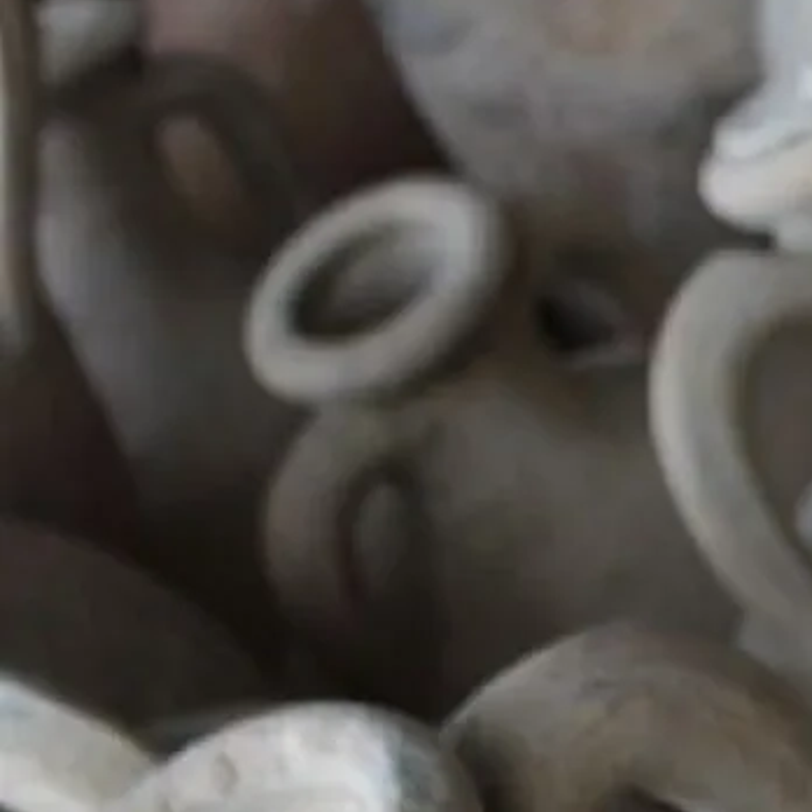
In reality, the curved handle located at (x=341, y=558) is 5.4 centimetres wide.
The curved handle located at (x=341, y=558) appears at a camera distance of 110.7 centimetres.
